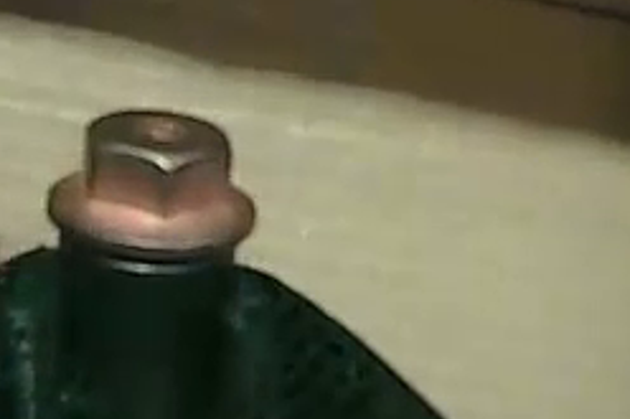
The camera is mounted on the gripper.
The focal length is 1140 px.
**How wide is the copper-coloured bolt at (153, 191) where the fingers would close on it? No need to be exact.**
2 cm.

**Camera-to-copper-coloured bolt at (153, 191) range? No need to be exact.**
12 cm.

**Roughly how far is the copper-coloured bolt at (153, 191) from the cardboard box at (616, 138) in the actual scene? No need to be exact.**
8 cm.

